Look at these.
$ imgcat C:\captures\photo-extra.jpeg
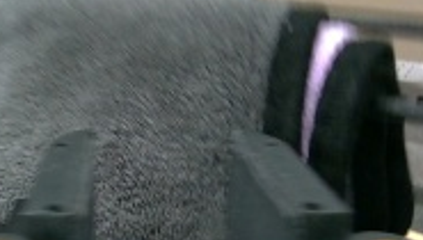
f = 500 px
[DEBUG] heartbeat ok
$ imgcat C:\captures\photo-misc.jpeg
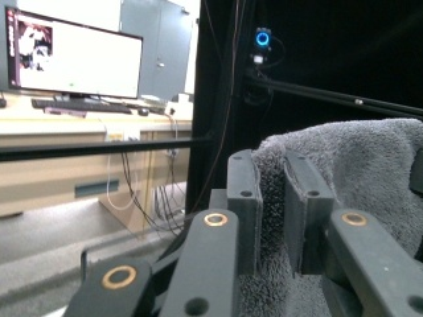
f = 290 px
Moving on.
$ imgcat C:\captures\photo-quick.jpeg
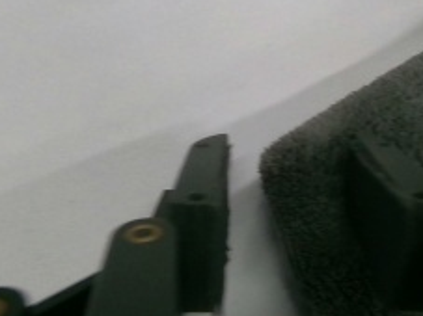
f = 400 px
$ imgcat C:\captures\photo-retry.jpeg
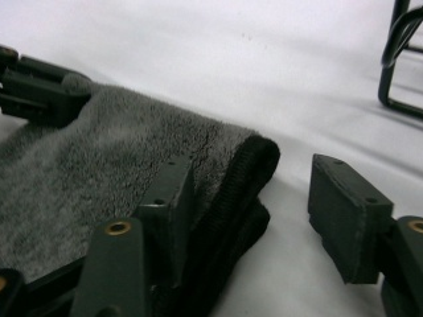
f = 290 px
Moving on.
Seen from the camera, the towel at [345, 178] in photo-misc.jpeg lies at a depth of 0.14 m.
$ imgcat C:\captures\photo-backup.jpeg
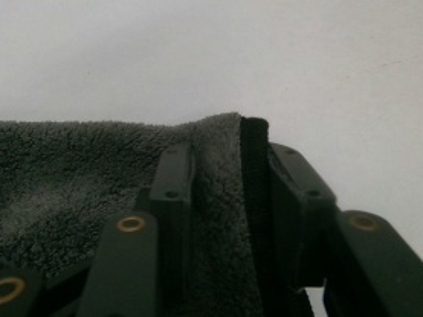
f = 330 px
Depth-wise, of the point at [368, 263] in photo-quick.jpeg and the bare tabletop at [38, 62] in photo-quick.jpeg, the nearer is the point at [368, 263] in photo-quick.jpeg.
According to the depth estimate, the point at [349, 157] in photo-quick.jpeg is 0.09 m from the camera.
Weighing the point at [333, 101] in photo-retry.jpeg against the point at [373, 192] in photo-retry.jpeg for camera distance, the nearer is the point at [373, 192] in photo-retry.jpeg.
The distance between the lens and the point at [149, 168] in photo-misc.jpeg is 1.61 m.
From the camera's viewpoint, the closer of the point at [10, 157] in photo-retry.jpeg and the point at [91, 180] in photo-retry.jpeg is the point at [91, 180] in photo-retry.jpeg.
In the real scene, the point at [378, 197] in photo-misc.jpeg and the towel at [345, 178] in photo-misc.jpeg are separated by 0.04 m, point to point.
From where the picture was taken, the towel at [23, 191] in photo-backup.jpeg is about 0.09 m away.
